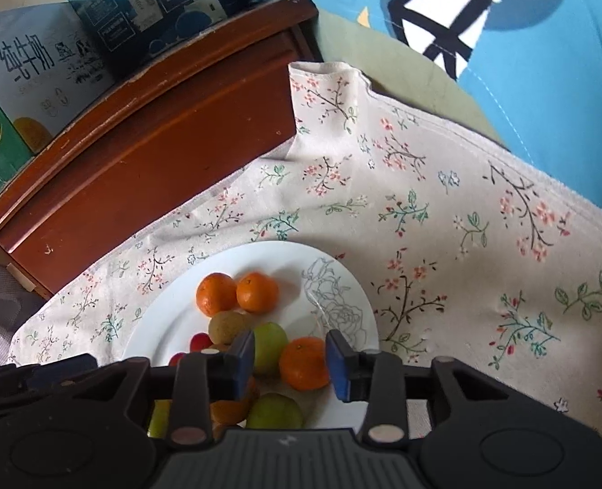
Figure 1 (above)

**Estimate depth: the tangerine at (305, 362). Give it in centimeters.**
About 17.2cm

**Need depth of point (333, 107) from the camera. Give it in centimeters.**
About 28.6cm

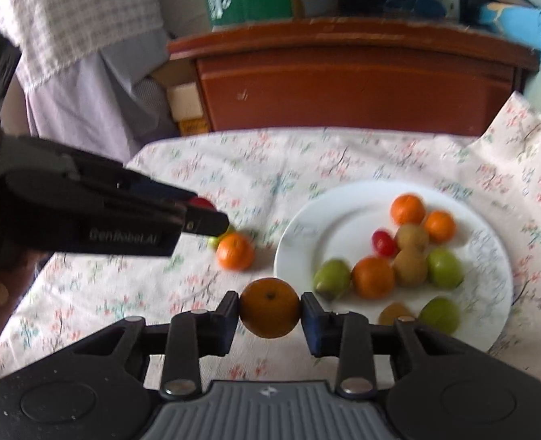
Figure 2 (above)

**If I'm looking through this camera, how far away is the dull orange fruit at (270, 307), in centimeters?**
About 12.8cm

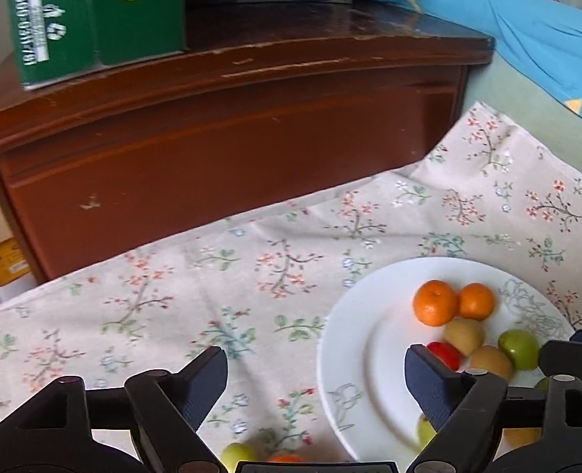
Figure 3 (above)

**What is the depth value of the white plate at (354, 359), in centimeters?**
About 24.9cm

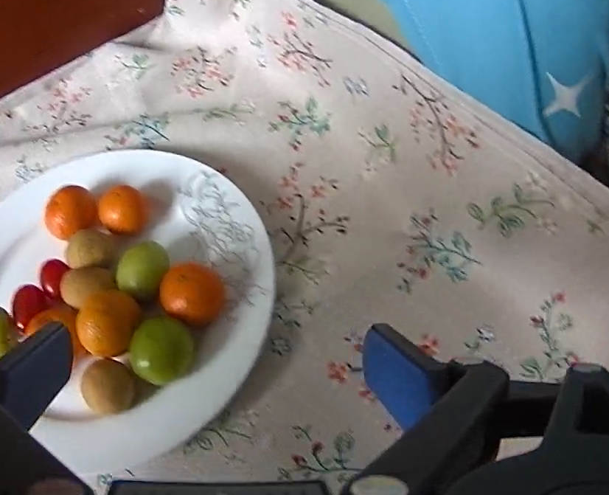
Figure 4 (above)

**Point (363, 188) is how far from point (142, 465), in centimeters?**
About 19.2cm

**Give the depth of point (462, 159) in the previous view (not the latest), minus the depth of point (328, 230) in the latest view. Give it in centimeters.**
8.2cm

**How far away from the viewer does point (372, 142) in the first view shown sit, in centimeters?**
About 25.8cm

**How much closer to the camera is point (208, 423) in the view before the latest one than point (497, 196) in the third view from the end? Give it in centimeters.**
4.5cm

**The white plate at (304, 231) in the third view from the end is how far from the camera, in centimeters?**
About 26.3cm

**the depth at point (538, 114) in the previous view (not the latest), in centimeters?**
About 32.4cm

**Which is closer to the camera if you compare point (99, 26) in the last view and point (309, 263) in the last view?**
Point (309, 263) in the last view

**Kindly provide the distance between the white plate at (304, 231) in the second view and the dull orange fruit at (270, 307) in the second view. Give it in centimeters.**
About 14.1cm

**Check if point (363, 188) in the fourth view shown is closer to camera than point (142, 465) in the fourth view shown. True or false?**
False

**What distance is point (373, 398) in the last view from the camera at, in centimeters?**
About 24.7cm

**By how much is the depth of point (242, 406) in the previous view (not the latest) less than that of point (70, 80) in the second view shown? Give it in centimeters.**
22.0cm

